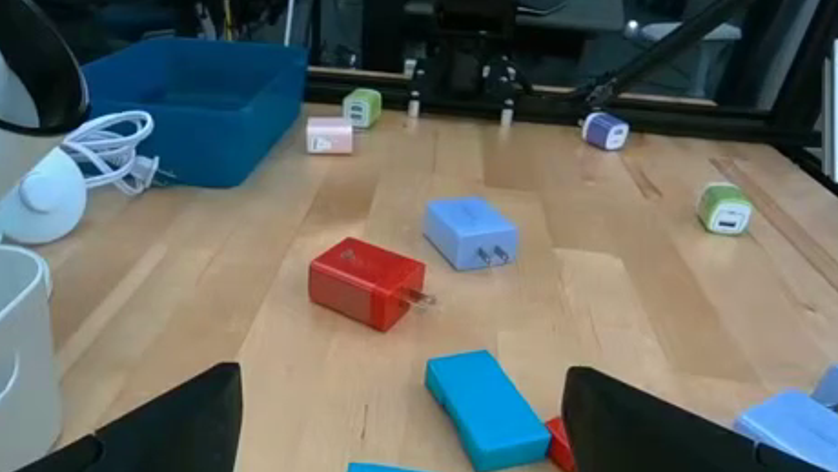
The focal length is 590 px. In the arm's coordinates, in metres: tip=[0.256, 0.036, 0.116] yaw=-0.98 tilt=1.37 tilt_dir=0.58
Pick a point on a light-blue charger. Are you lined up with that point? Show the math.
Light-blue charger: pixel (472, 234)
Where the gripper would land if lowered vertically: below the image
Offset right in the image ≈ 0.077 m
Offset up in the image ≈ 0.271 m
Image right, in the arm's axes = (cos(yaw), sin(yaw)) = (cos(-0.98), sin(-0.98)) = (0.557, -0.830)
Image up, in the arm's axes = (-sin(yaw), cos(yaw)) = (0.830, 0.557)
Move = offset right · image right + offset up · image up = 0.077 · (0.557, -0.830) + 0.271 · (0.830, 0.557) = (0.268, 0.087) m
Goal = tip + move = (0.256, 0.036) + (0.268, 0.087) = (0.524, 0.123) m
Distance to move = √(0.268² + 0.087²) = 0.282 m
Lined up (within 0.02 m)? 0.282 ≥ 0.02, so no
